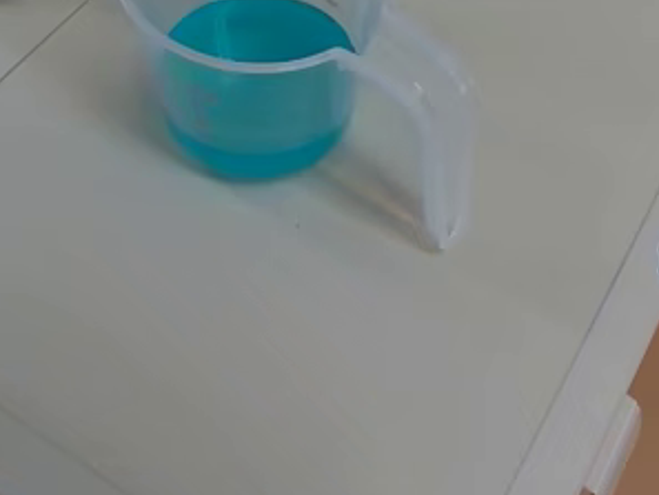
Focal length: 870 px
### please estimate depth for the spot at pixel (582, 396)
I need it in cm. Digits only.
31.8

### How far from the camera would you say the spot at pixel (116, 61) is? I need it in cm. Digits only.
37.2

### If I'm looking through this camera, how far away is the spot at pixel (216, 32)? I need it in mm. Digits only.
341

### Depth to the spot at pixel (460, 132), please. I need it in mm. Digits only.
346

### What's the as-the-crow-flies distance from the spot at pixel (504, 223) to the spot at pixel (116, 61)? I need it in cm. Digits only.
17.7

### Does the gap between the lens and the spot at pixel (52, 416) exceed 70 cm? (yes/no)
no

